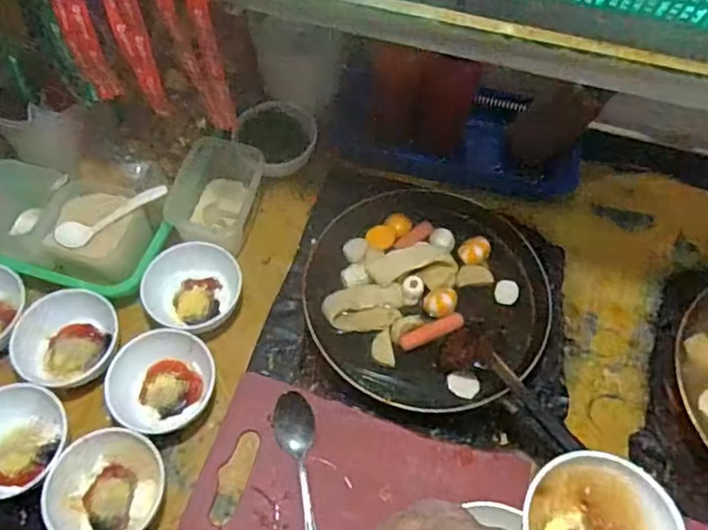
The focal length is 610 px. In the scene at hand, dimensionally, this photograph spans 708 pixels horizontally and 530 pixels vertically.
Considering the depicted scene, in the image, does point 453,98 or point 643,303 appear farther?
point 453,98

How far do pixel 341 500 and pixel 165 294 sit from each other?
0.847 feet

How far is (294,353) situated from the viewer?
60.3cm

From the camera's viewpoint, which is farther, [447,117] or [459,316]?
[447,117]

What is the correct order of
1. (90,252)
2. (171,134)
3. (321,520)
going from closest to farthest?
(321,520), (90,252), (171,134)

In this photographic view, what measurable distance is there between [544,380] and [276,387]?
25.7cm

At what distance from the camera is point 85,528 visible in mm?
504

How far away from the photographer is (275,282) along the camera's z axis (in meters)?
0.635

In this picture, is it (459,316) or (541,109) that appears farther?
(541,109)

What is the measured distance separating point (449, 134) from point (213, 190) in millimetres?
285

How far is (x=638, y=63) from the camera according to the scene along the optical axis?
33.0cm

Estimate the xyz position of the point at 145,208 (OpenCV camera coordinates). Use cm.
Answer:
(-20.7, -5.6, 59.8)

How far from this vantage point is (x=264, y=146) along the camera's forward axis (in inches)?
27.60

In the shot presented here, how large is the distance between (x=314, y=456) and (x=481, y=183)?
37.2 cm

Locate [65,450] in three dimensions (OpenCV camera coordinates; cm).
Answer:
(-24.0, 15.5, 50.6)

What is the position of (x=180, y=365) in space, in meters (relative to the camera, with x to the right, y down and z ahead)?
(-0.164, 0.095, 0.575)

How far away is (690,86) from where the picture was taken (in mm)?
331

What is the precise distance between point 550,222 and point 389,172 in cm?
19.5

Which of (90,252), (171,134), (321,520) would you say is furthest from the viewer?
(171,134)

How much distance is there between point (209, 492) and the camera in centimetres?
53.5

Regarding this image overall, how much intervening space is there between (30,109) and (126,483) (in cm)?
41.7

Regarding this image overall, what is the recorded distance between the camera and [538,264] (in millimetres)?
609

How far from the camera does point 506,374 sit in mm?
527
